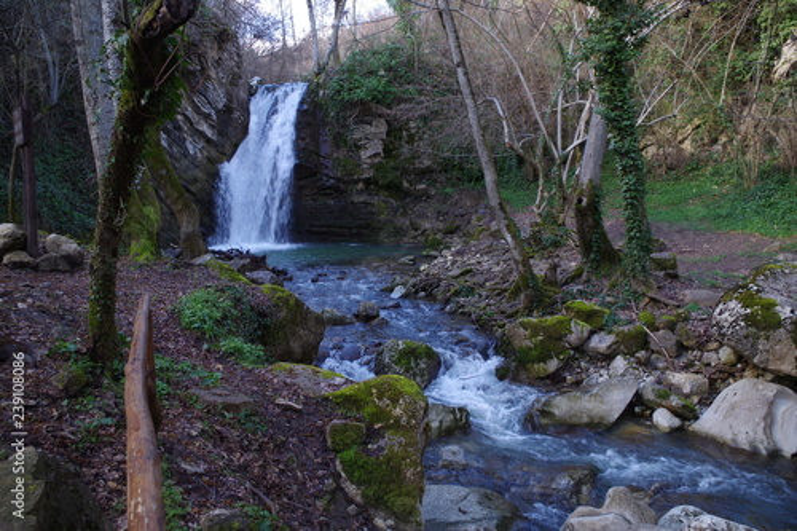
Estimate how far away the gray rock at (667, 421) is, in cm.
616.4
